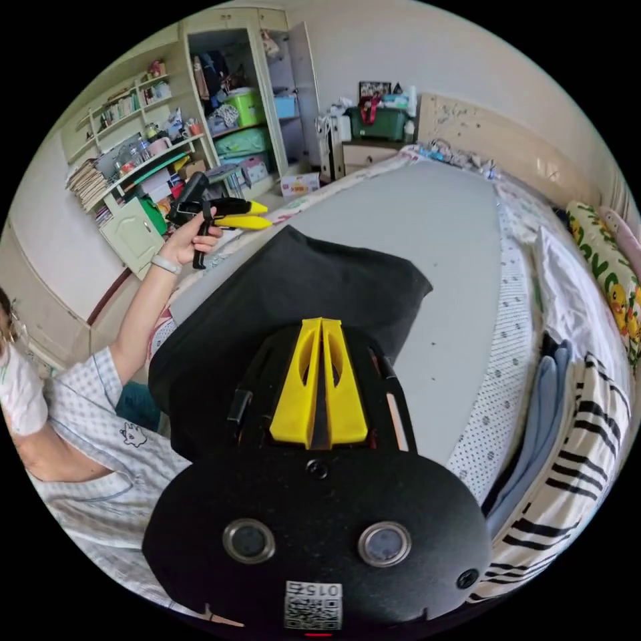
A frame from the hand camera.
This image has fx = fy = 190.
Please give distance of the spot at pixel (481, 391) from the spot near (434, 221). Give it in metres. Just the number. 0.405
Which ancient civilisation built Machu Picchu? Machu Picchu was built by the Inca, though in the 15th century rather than in ancient times.
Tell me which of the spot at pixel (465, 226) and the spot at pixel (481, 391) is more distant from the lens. spot at pixel (465, 226)
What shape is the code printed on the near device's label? The printed code is square.
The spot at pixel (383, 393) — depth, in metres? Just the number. 0.072
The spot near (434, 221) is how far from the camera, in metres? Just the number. 0.375
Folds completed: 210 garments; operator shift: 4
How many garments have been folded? 210 garments have been folded.
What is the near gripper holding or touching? Its jaws are over a piece of dark fabric, but it isn't clear whether they are gripping it.
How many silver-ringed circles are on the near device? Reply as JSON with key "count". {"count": 2}
